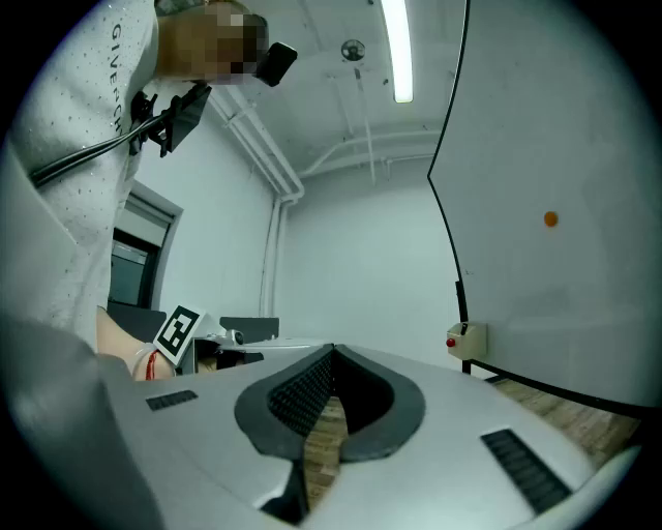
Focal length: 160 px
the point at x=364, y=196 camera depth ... 2.32m
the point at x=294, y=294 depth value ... 2.21m
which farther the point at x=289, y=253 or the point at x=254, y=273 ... the point at x=289, y=253
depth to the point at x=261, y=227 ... 2.09m
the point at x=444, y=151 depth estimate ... 0.53m
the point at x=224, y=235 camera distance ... 1.52m
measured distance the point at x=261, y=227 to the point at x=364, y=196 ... 1.64m
